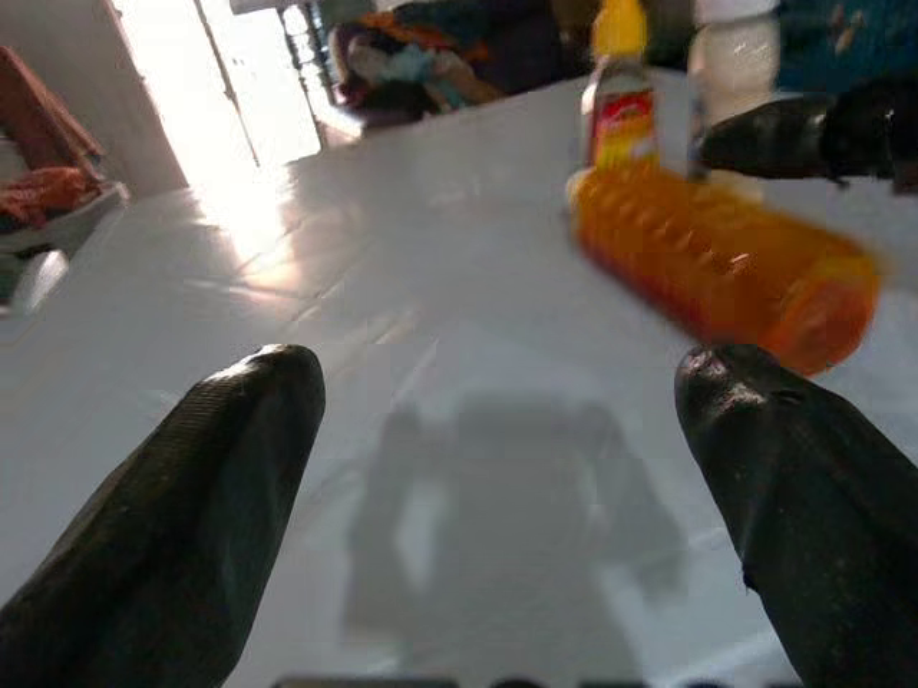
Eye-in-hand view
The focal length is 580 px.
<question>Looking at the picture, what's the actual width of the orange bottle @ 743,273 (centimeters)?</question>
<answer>6.8cm</answer>
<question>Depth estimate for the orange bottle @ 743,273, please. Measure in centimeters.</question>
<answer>24.4cm</answer>
